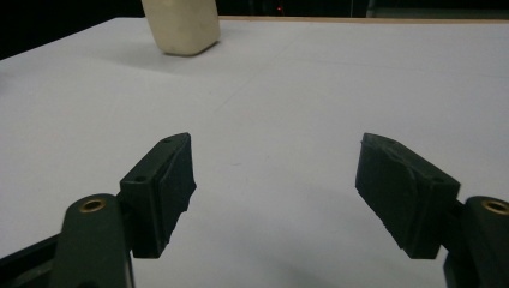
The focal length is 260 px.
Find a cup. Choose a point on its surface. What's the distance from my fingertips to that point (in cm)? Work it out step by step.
Where the fingertips would meet: at (274, 159), depth: about 11.2 cm
Cup: at (180, 23), depth: about 33.8 cm
Ahead = object depth - fingertip depth = 33.8 - 11.2 = 22.6 cm
Right of the fingertips: about -10.4 cm
Down from the fingertips: about -16.3 cm
Straight-line distance = sqrt(ahead^2 + right^2 + down^2) = sqrt(22.6^2 + (-10.4)^2 + (-16.3)^2) = 29.7 cm
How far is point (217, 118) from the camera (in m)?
0.240
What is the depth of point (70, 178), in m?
0.202
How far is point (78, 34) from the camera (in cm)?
55.8
